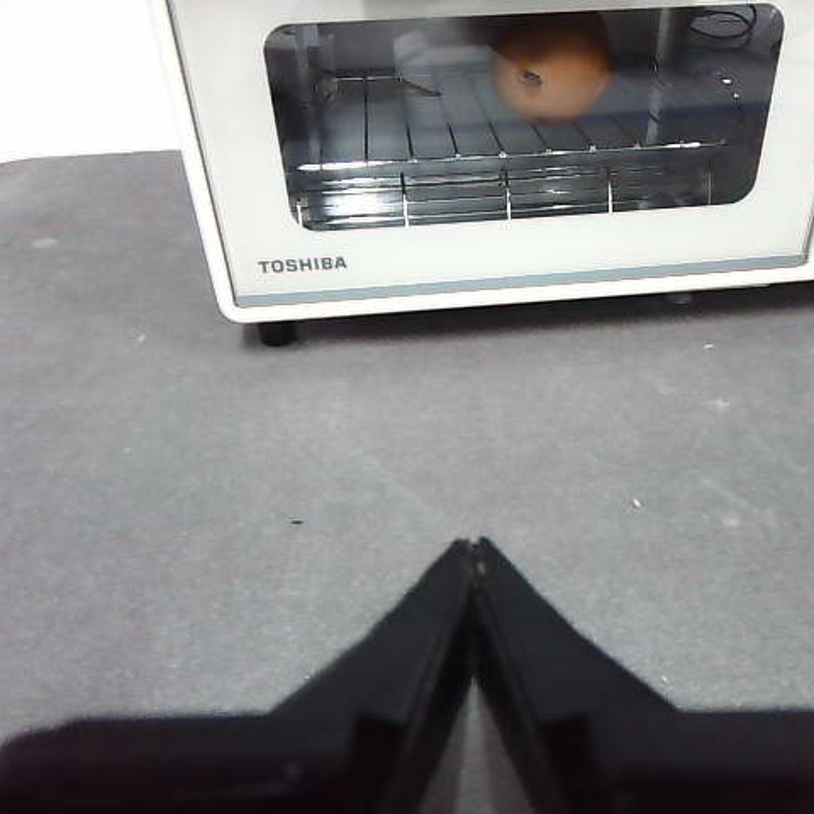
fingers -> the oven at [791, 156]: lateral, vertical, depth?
Looks like 5.9 inches to the right, 2.1 inches up and 11.1 inches forward.
